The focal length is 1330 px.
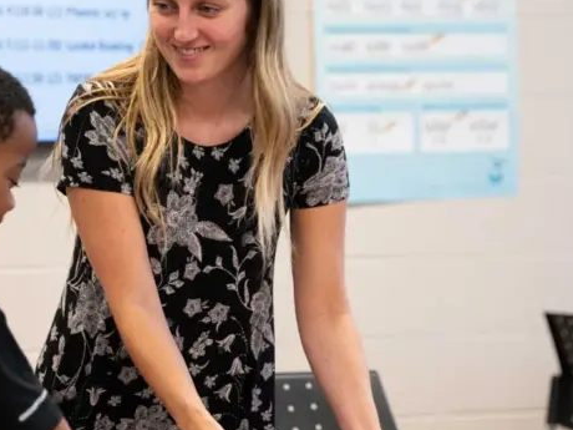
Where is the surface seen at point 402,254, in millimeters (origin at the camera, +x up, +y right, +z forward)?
(-116, 339, 3928)

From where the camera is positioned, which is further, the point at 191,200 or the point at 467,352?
the point at 467,352

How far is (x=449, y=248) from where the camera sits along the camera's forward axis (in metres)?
3.97

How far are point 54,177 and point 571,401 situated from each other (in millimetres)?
1510

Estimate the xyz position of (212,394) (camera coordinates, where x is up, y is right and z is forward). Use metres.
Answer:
(-0.25, -0.11, 1.88)

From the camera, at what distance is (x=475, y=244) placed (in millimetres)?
3997

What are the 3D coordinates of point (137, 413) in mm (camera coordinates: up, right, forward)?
(-280, -210, 1871)

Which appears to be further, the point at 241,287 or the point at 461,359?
the point at 461,359

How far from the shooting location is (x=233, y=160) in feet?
6.21

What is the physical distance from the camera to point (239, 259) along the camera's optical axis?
1.89 meters

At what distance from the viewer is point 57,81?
11.6 ft

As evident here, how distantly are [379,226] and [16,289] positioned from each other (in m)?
1.07

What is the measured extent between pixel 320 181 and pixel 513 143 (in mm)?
2144

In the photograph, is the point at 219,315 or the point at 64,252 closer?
the point at 219,315

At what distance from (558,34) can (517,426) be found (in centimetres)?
119

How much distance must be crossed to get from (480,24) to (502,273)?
74cm

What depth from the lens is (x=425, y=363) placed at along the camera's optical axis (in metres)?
3.97

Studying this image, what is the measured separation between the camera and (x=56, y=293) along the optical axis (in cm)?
362

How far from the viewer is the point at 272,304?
195cm

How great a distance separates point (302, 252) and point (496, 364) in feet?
7.13

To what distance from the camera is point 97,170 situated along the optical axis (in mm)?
1801
